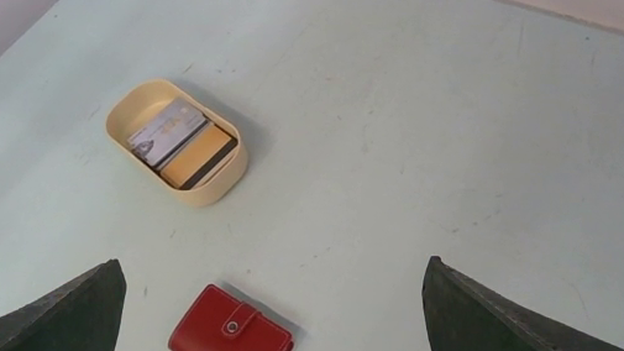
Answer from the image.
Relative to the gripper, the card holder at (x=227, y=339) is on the left.
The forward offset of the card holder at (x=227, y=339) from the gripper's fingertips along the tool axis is 142 millimetres.
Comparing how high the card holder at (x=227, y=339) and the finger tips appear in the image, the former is lower.
